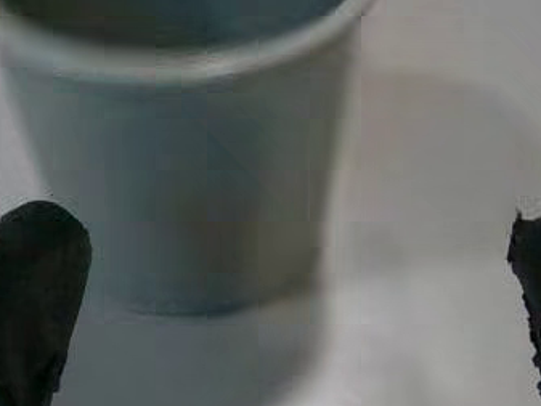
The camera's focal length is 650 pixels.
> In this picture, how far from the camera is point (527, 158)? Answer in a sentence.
Point (527, 158) appears at a camera distance of 8.3 inches.
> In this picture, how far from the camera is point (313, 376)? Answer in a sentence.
Point (313, 376) appears at a camera distance of 6.2 inches.
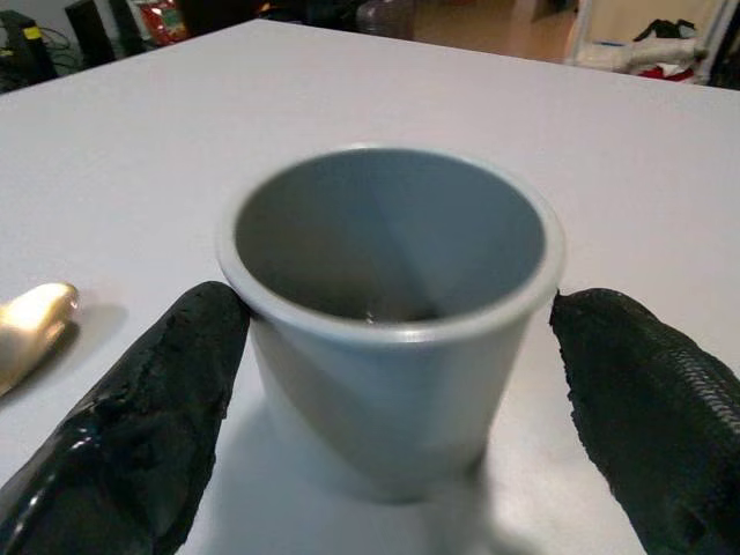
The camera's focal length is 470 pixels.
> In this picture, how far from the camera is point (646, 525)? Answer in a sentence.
Point (646, 525) appears at a camera distance of 2.8 inches.
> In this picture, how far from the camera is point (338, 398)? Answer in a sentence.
Point (338, 398) appears at a camera distance of 4.1 inches.
